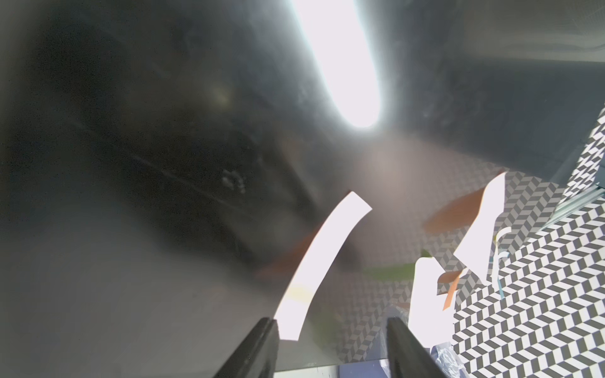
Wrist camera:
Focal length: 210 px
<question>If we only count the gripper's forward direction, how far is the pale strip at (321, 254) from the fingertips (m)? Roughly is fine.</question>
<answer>~0.03 metres.</answer>
